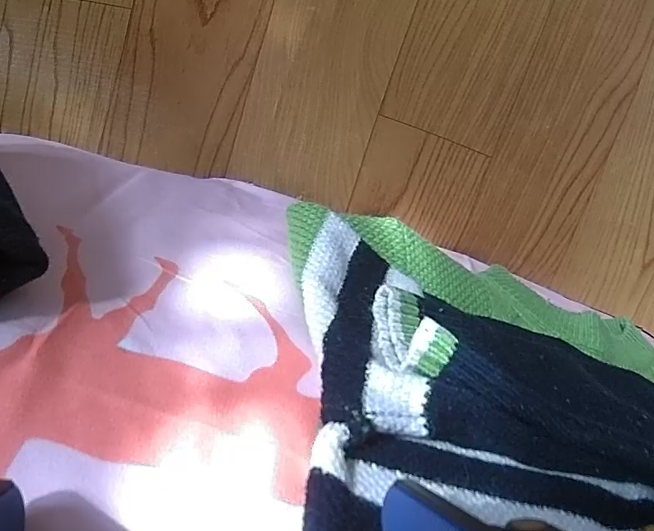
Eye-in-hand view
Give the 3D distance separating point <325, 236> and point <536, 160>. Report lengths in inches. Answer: 9.1 in
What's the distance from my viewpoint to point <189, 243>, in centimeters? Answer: 31.9 cm
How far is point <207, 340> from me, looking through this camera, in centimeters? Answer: 24.5 cm
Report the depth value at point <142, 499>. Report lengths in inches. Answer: 6.4 in
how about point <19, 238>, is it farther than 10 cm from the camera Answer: Yes
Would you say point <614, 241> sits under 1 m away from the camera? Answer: Yes
